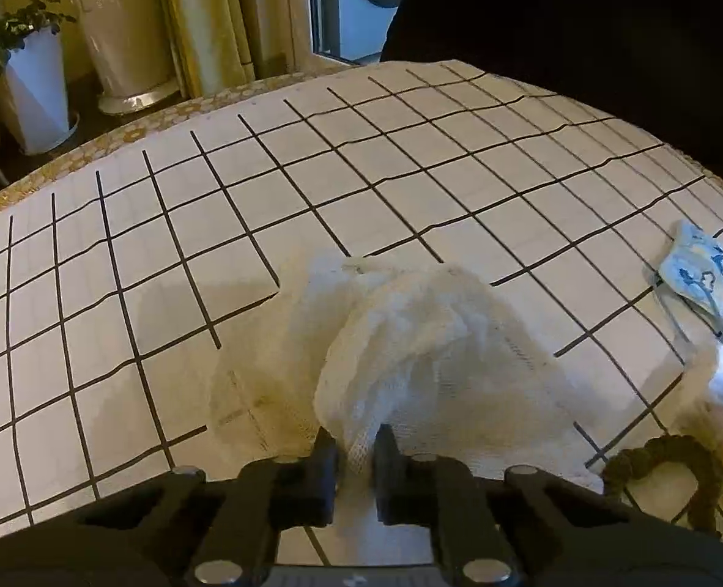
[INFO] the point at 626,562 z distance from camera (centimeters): 5.2
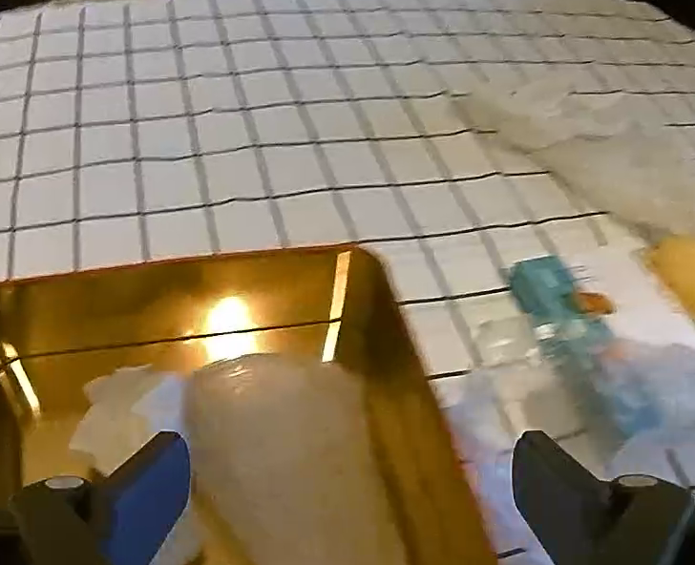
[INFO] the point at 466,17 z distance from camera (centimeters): 61.3
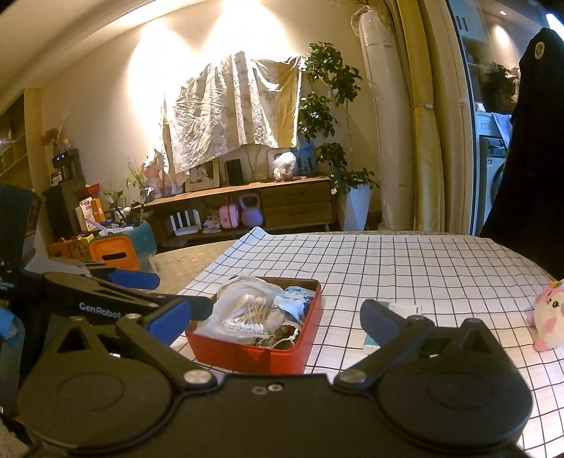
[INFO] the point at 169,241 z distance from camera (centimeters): 216.3
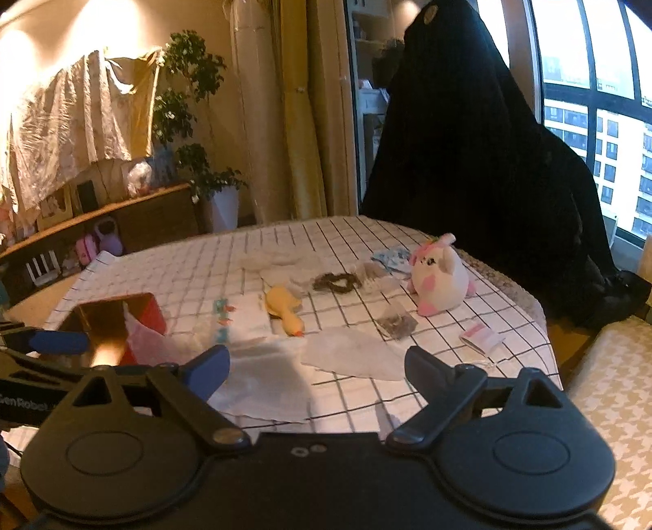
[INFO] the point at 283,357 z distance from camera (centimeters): 36.8
